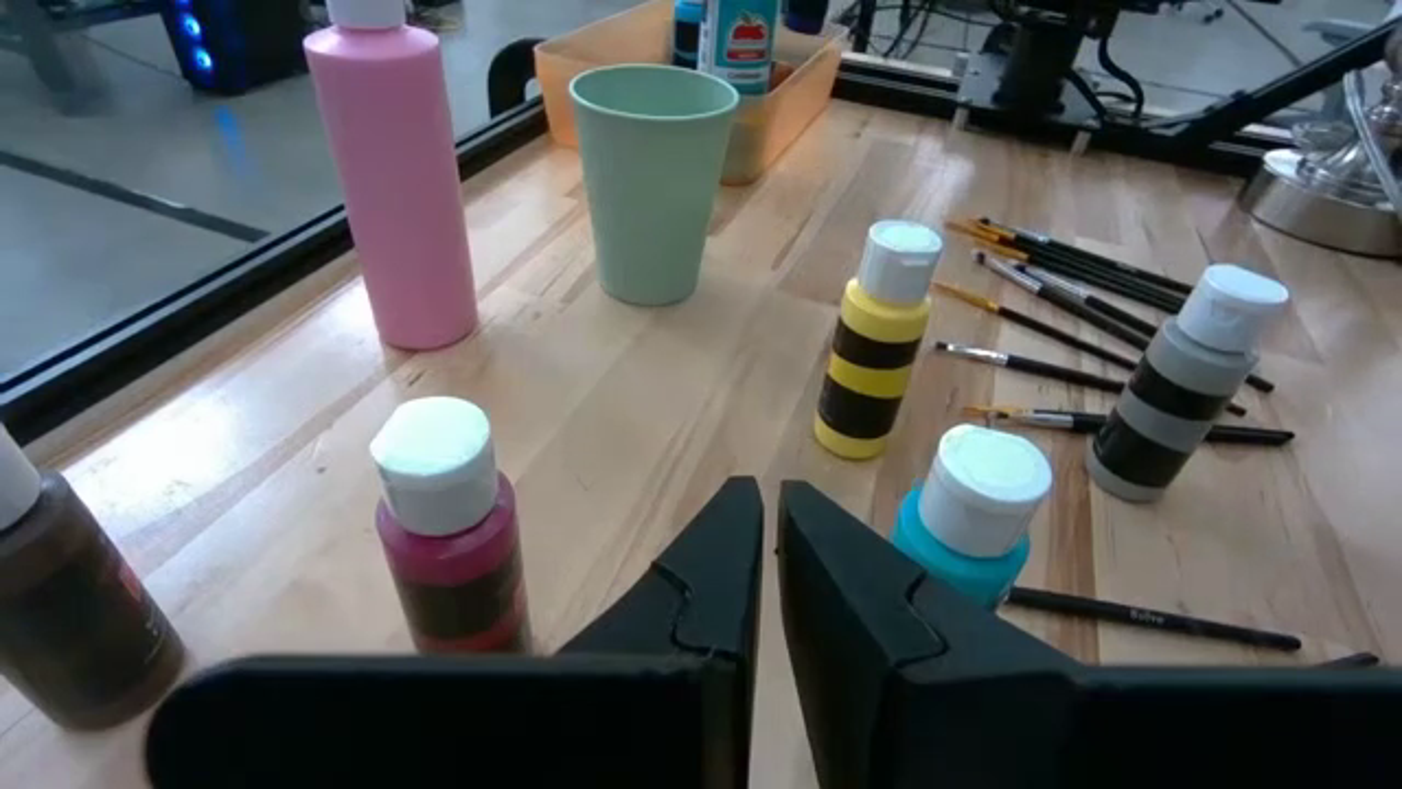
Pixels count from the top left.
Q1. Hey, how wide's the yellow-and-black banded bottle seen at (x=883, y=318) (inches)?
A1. 1.3 inches

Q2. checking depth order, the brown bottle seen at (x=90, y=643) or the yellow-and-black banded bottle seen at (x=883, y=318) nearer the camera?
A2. The brown bottle

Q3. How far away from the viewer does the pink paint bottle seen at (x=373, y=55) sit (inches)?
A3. 10.4 inches

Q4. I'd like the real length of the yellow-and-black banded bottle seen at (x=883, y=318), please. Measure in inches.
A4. 4.0 inches

